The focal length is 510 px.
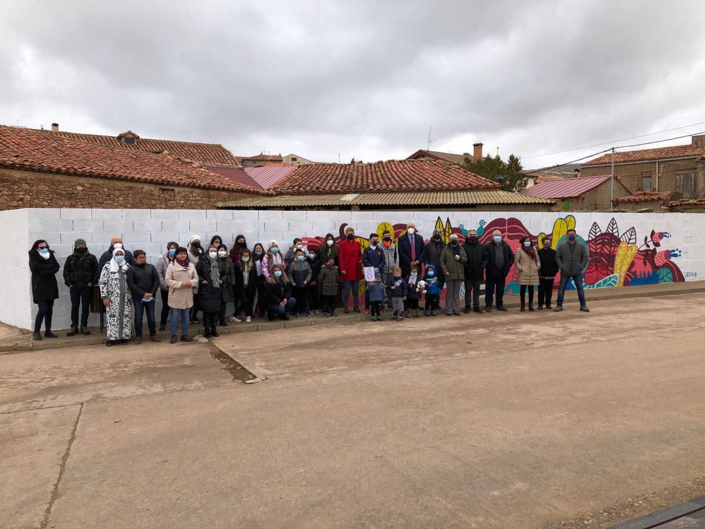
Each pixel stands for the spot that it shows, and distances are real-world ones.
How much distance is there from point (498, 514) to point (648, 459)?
1.54m

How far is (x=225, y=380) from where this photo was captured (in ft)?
20.6

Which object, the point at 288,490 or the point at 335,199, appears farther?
the point at 335,199

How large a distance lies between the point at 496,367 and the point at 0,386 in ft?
20.2

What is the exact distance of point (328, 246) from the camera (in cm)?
1069

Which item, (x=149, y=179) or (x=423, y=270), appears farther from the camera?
(x=149, y=179)

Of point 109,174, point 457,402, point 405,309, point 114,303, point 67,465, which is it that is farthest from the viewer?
point 109,174

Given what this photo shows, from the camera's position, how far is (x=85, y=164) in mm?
18484

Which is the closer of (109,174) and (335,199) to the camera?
(109,174)

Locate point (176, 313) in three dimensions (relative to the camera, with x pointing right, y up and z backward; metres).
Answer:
(-2.99, -0.83, -8.65)

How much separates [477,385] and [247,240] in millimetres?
6325

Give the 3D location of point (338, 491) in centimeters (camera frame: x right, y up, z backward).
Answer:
(-9, -157, -352)

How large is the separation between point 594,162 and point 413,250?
1790 inches

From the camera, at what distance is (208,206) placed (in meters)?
22.2

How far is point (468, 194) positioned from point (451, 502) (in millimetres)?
18680

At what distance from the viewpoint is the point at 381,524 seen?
3129mm

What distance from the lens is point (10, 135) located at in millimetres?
18500

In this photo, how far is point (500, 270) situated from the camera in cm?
1131

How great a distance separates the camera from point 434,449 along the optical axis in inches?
163

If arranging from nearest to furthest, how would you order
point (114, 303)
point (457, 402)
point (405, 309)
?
point (457, 402) < point (114, 303) < point (405, 309)

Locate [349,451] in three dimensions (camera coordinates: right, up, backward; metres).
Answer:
(-0.02, -1.51, -4.11)

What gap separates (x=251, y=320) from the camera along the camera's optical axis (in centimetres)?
1022

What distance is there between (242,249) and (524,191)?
33179 mm
